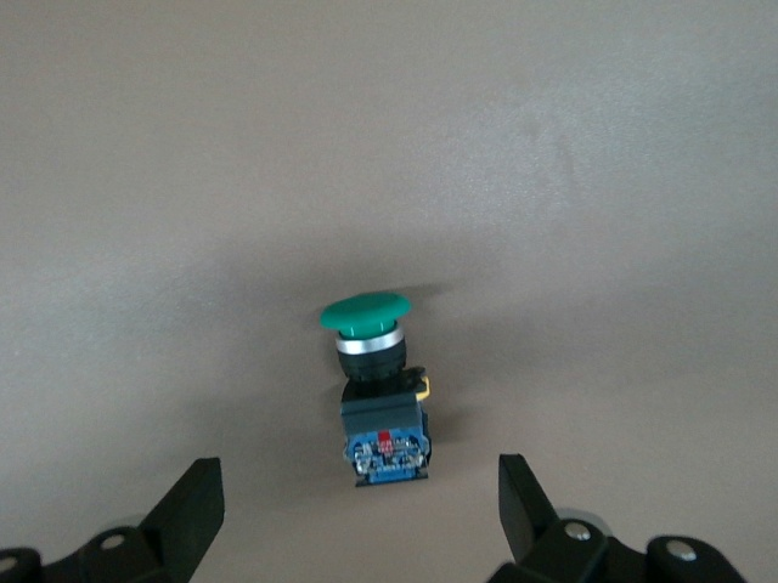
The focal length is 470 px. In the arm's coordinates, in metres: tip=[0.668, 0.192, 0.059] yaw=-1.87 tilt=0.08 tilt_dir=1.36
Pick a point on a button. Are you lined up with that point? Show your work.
Button: at (377, 389)
Spot straight below the gripper: (370, 430)
Error right in the picture ≈ 0.003 m
Error up in the picture ≈ 0.015 m
Picture right, in the arm's axes = (cos(yaw), sin(yaw)) = (cos(-1.87), sin(-1.87)) = (-0.295, -0.956)
Picture up, in the arm's axes = (-sin(yaw), cos(yaw)) = (0.956, -0.295)
Move = error right * picture right + error up * picture up = 0.003 * (-0.295, -0.956) + 0.015 * (0.956, -0.295) = (0.013, -0.007) m
New position = tip + move = (0.668, 0.192) + (0.013, -0.007) = (0.681, 0.185) m
Length of the move = sqrt(0.013^2 + (-0.007)^2) = 0.015 m
Lined up (within 0.02 m)? 0.015 < 0.02, so yes
